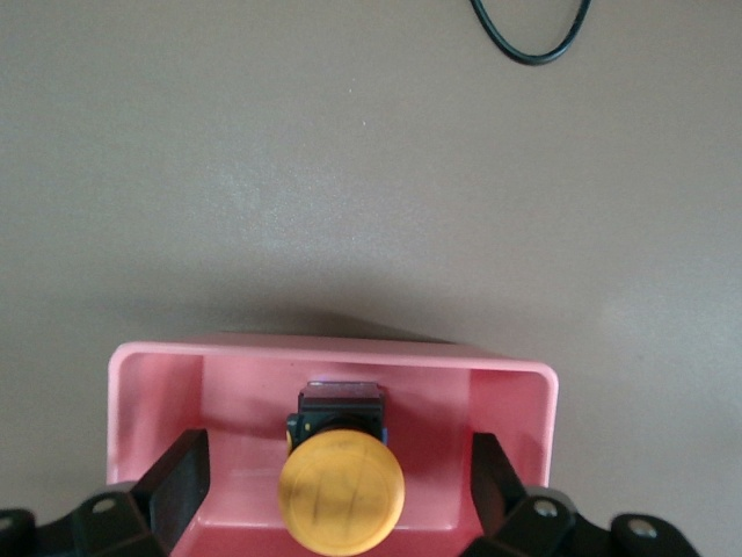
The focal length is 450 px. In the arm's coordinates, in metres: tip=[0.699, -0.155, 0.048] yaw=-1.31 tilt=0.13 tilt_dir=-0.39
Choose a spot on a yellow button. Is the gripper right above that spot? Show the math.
Yellow button: pixel (341, 484)
Going straight down, the gripper lands at: (344, 443)
Error right in the image ≈ -0.002 m
Error up in the image ≈ 0.000 m
Image right, in the arm's axes = (cos(yaw), sin(yaw)) = (cos(-1.31), sin(-1.31)) = (0.258, -0.966)
Image up, in the arm's axes = (-sin(yaw), cos(yaw)) = (0.966, 0.258)
Move = error right · image right + error up · image up = -0.002 · (0.258, -0.966) + 0.000 · (0.966, 0.258) = (-0.001, 0.002) m
New position = tip + move = (0.699, -0.155) + (-0.001, 0.002) = (0.698, -0.153) m
Length of the move = √((-0.001)² + 0.002²) = 0.002 m
Lined up (within 0.02 m)? 0.002 < 0.02, so yes
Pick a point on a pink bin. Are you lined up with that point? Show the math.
Pink bin: pixel (227, 383)
Going straight down, the gripper lands at: (344, 443)
Error right in the image ≈ -0.053 m
Error up in the image ≈ 0.012 m
Image right, in the arm's axes = (cos(yaw), sin(yaw)) = (cos(-1.31), sin(-1.31)) = (0.258, -0.966)
Image up, in the arm's axes = (-sin(yaw), cos(yaw)) = (0.966, 0.258)
Move = error right · image right + error up · image up = -0.053 · (0.258, -0.966) + 0.012 · (0.966, 0.258) = (-0.002, 0.054) m
New position = tip + move = (0.699, -0.155) + (-0.002, 0.054) = (0.697, -0.101) m
Length of the move = √((-0.002)² + 0.054²) = 0.054 m
Lined up (within 0.02 m)? 0.054 ≥ 0.02, so no
